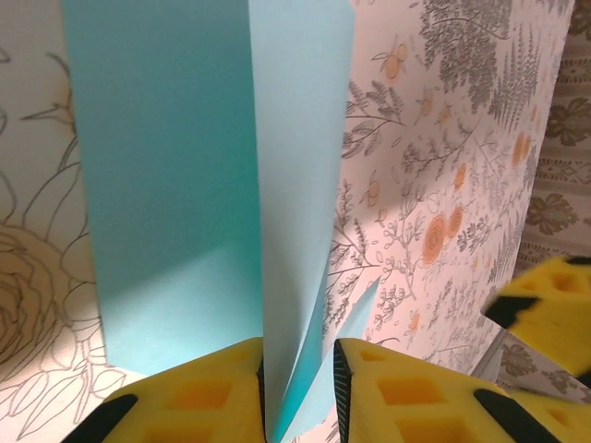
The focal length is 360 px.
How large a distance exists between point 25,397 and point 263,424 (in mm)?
61

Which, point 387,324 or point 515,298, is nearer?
point 515,298

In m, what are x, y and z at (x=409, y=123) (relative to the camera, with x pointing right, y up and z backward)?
(0.062, 0.055, -0.200)

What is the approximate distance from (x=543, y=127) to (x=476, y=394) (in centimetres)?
53.4

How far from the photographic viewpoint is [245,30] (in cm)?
10.4

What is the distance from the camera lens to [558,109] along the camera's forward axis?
52.9cm

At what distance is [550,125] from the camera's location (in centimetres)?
53.9

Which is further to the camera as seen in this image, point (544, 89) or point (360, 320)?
point (544, 89)

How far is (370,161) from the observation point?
0.18 metres

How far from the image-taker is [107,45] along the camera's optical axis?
8.3 centimetres

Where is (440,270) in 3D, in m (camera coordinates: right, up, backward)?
(0.118, -0.040, -0.297)

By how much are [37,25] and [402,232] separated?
19.8cm

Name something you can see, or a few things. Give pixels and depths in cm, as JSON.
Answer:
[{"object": "blue paper", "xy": [166, 185], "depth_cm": 9.8}]

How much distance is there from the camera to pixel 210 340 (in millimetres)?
120

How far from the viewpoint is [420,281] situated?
26.8 centimetres

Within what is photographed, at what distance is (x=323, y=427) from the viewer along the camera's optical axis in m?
0.21

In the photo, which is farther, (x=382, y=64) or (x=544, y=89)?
(x=544, y=89)

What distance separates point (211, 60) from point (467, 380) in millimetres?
97
